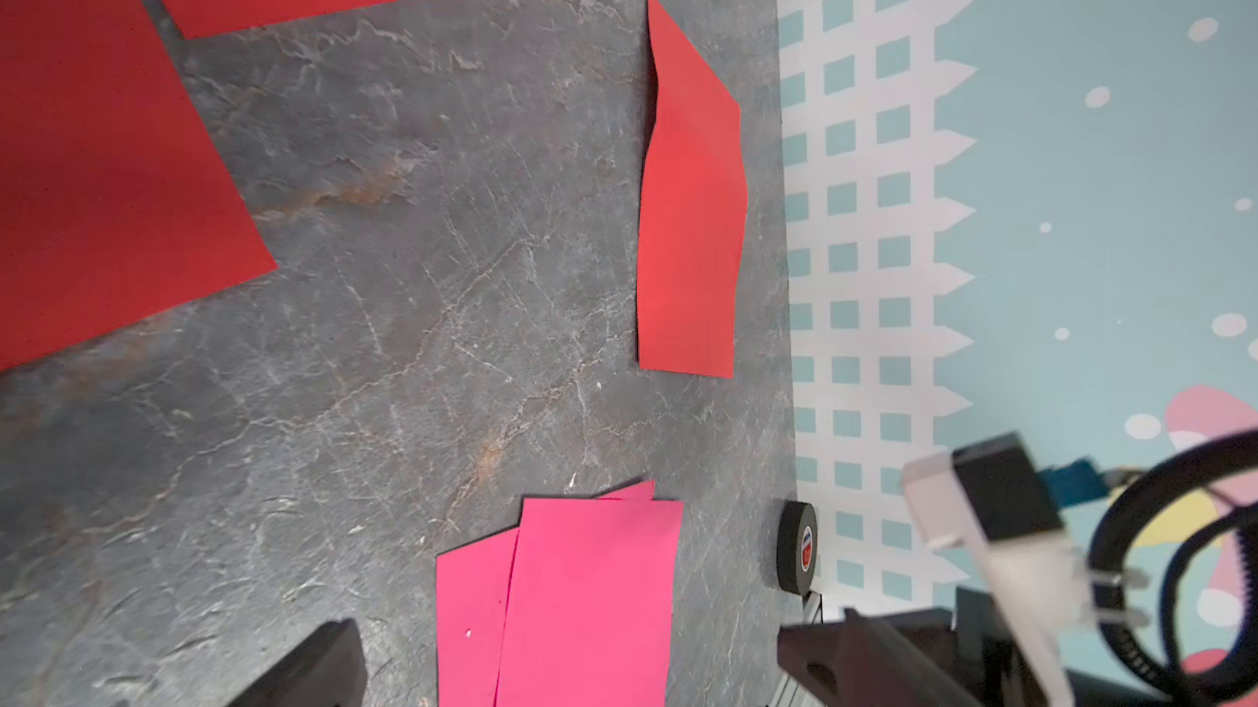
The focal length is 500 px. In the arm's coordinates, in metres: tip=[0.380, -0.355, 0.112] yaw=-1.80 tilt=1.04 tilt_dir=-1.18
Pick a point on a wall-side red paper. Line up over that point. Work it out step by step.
Wall-side red paper: at (690, 211)
Where the gripper would land: (340, 562)
Error right in the picture ≈ 0.224 m
Error up in the picture ≈ 0.163 m
Picture right, in the arm's axes = (cos(yaw), sin(yaw)) = (cos(-1.80), sin(-1.80)) = (-0.227, -0.974)
Picture up, in the arm's axes = (-sin(yaw), cos(yaw)) = (0.974, -0.227)
Move = error right × picture right + error up × picture up = 0.224 × (-0.227, -0.974) + 0.163 × (0.974, -0.227) = (0.108, -0.255) m
Goal = tip + move = (0.380, -0.355) + (0.108, -0.255) = (0.488, -0.610) m
Length of the move = √(0.108² + (-0.255)²) = 0.277 m
Lined up to begin with (within 0.02 m)? 0.277 ≥ 0.02, so no
